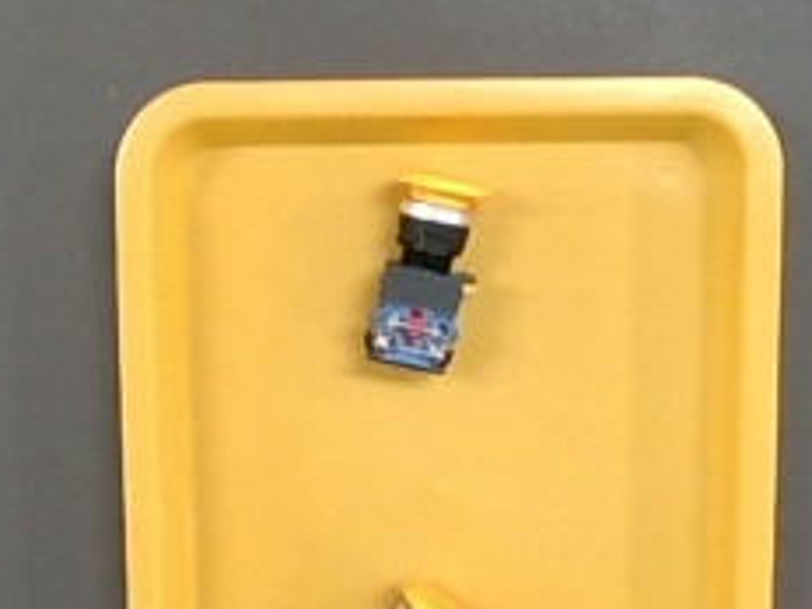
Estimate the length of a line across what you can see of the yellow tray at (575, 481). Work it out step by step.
True size: about 26.3 cm
Edge pixels: (124, 481), (771, 481)
Size in the image = 771 - 124 = 647 px
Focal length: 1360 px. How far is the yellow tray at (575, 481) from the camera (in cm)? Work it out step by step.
Distance = focal length * true size / size in the image = 1360 * 26.3 / 647 = 55.3 cm
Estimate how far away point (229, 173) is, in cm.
56.5
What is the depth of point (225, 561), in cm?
58.5
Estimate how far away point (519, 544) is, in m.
0.579
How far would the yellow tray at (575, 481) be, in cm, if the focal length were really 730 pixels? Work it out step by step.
Distance = focal length * true size / size in the image = 730 * 26.3 / 647 = 29.7 cm
